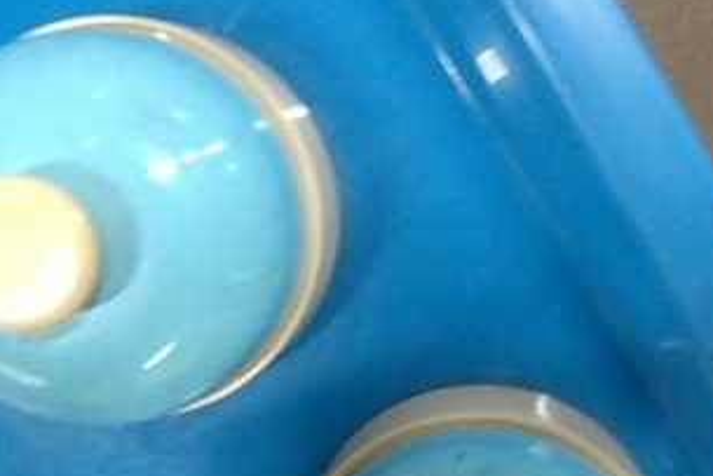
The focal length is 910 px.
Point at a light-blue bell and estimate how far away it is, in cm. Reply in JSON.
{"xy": [113, 214], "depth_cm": 11.7}
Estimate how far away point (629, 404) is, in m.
0.159
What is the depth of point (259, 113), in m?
0.133
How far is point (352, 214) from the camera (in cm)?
15.6
